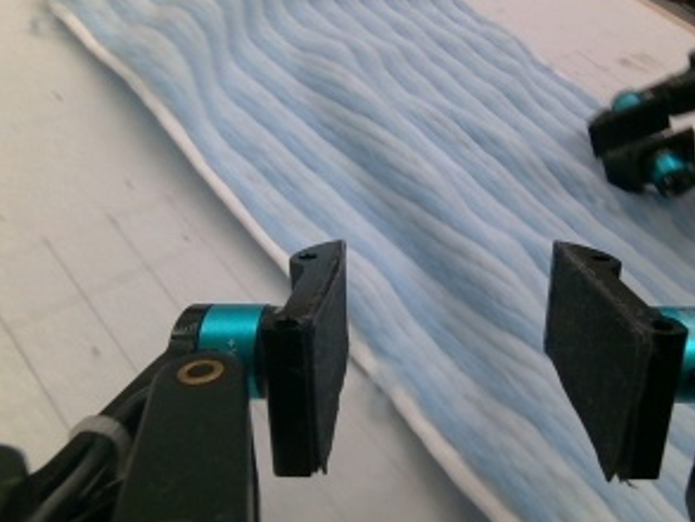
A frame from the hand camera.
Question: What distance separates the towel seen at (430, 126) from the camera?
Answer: 25.5 centimeters.

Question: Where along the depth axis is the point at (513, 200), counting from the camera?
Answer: 23.2 centimeters.

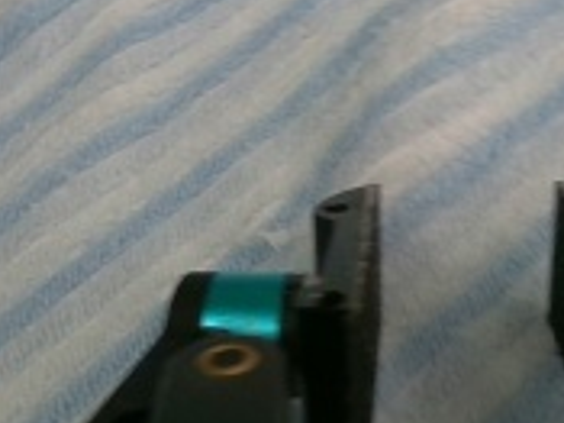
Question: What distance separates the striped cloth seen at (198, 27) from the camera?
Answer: 15.4 centimeters.

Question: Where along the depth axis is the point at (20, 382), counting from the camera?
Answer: 12.1 centimeters.

